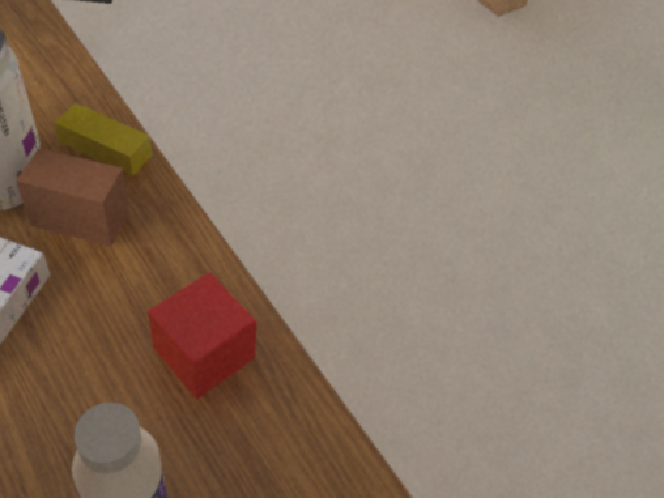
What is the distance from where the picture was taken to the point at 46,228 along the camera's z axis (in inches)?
22.38

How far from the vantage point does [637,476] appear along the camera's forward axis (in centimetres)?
142.5

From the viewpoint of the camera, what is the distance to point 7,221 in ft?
1.875

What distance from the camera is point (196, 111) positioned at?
1.887m

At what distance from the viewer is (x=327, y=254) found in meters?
1.656

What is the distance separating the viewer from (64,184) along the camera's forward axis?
1.749 ft

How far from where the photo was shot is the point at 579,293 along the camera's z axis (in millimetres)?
1664

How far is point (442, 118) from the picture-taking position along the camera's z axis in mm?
1961

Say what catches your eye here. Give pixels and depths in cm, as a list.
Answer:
- block (103, 139): 60.3 cm
- bottle (120, 479): 36.0 cm
